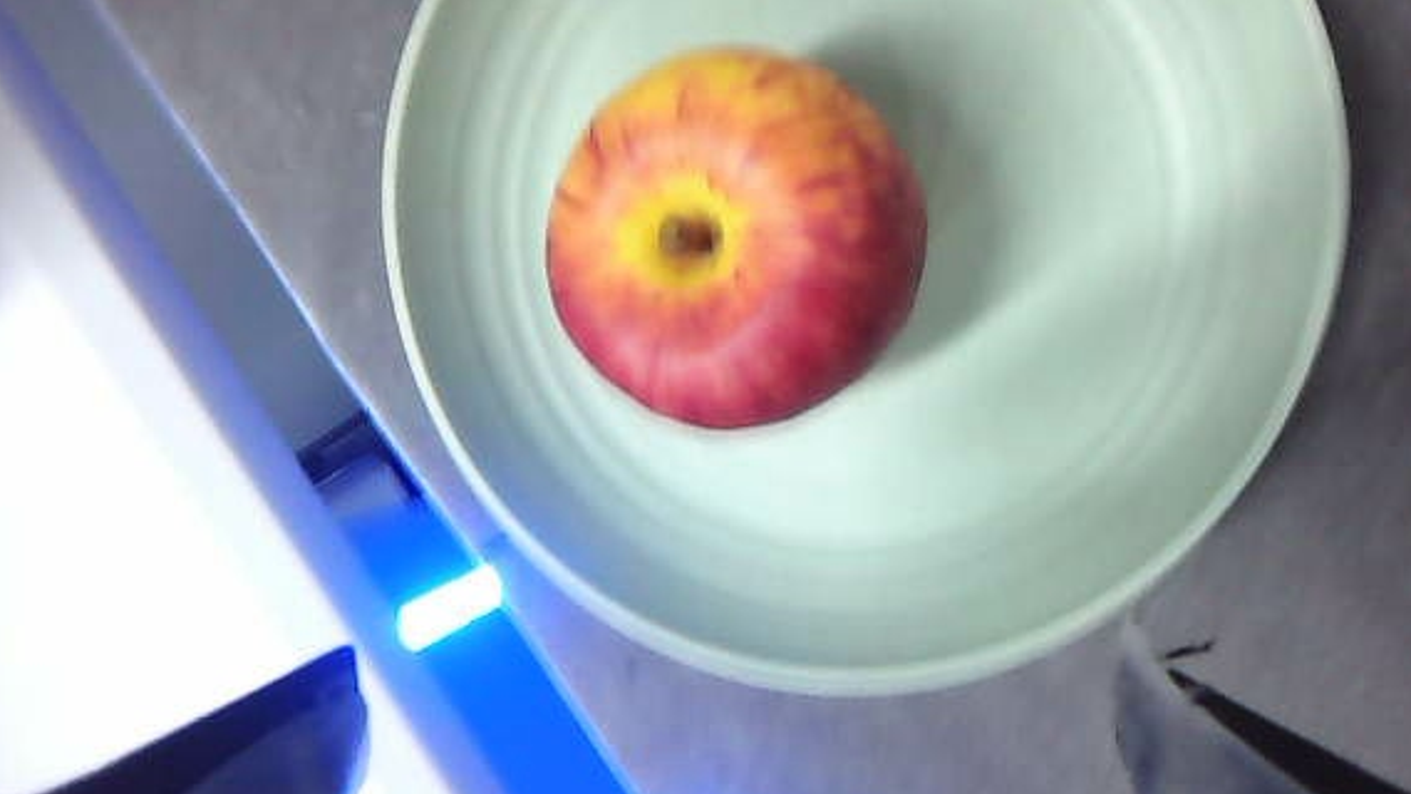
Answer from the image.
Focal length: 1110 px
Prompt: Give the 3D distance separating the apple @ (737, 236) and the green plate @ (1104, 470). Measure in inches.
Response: 4.2 in

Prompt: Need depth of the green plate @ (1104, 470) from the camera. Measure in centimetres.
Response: 24.9 cm

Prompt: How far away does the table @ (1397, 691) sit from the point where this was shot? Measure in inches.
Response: 10.0 in

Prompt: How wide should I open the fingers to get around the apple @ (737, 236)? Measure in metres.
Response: 0.068 m

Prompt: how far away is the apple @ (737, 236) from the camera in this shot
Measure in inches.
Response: 7.7 in

